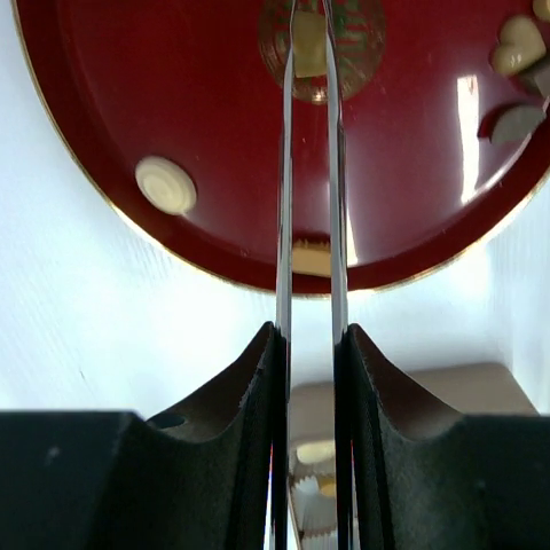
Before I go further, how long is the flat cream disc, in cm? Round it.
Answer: approximately 4 cm
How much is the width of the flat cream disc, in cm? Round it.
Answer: approximately 3 cm
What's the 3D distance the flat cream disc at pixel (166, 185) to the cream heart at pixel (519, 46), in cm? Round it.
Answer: approximately 21 cm
